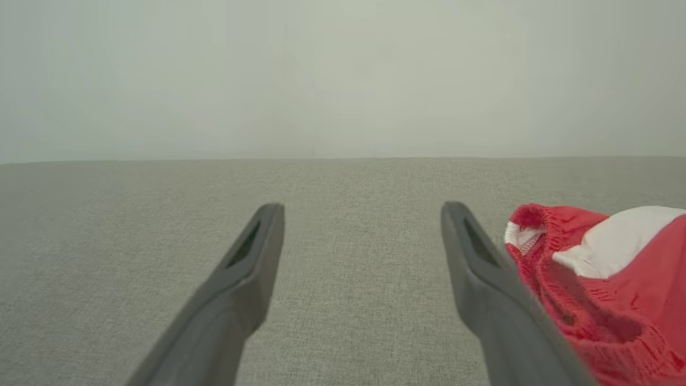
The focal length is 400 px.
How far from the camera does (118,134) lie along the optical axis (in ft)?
2.26

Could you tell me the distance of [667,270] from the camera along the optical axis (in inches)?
8.19

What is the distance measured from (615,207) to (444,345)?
21.4cm

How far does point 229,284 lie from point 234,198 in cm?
31.6

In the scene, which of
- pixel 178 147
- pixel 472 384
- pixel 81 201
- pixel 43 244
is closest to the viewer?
pixel 472 384

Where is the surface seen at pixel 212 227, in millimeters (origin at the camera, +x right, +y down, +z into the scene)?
(-111, 29, 348)

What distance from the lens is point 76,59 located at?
628 mm

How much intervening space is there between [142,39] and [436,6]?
42.9cm

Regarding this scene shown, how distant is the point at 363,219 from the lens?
33.7 centimetres

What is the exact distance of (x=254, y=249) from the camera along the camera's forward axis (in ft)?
0.30

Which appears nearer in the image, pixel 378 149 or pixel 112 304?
pixel 112 304

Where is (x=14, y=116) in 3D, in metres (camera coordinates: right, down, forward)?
(-0.577, -0.135, 0.713)

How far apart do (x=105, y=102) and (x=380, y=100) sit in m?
0.45

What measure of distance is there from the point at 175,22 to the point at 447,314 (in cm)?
54.4

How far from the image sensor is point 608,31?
0.46 metres

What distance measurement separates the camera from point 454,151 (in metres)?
0.59

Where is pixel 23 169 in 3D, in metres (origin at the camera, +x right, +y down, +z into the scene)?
(-0.406, -0.030, 0.521)

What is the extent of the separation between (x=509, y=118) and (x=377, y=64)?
0.20 meters

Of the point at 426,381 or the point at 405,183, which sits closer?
the point at 426,381

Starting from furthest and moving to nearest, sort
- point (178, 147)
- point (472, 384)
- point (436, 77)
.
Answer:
1. point (178, 147)
2. point (436, 77)
3. point (472, 384)

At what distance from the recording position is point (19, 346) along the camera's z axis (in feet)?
0.87

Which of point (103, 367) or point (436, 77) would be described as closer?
point (103, 367)

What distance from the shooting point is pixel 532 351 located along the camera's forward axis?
0.209 ft
